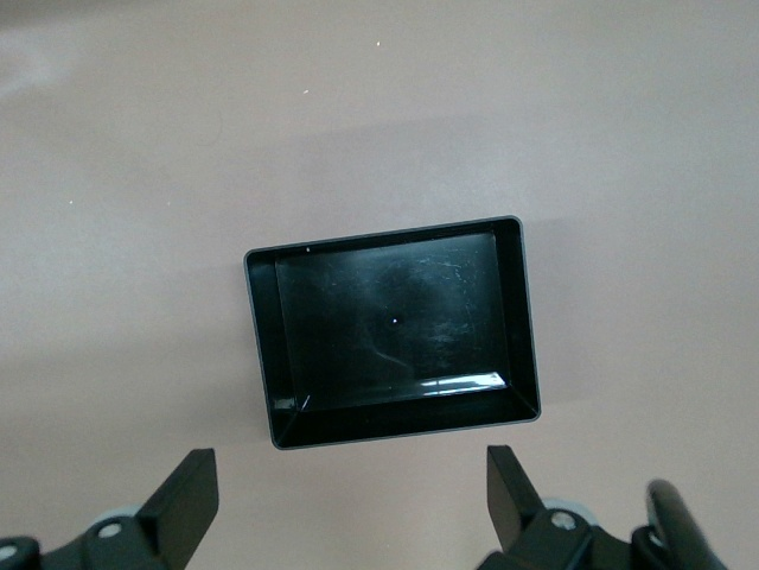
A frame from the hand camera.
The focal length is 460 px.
Locate the box and estimate the distance from the camera (metres).

[527, 320], 0.552 meters

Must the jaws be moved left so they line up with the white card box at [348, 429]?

I don't see any white card box in this image.

